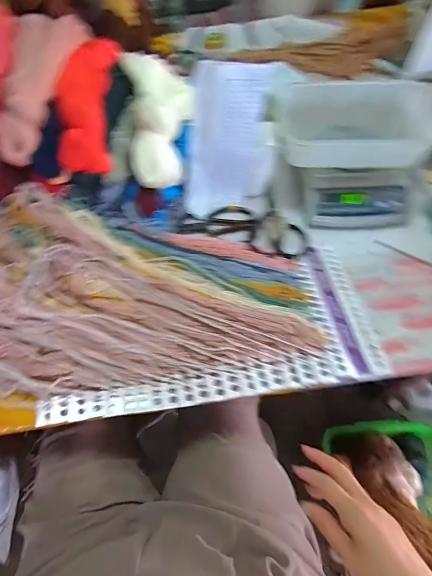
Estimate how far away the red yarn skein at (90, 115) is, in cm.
58.2
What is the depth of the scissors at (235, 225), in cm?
63.6
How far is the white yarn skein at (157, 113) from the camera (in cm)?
60.4
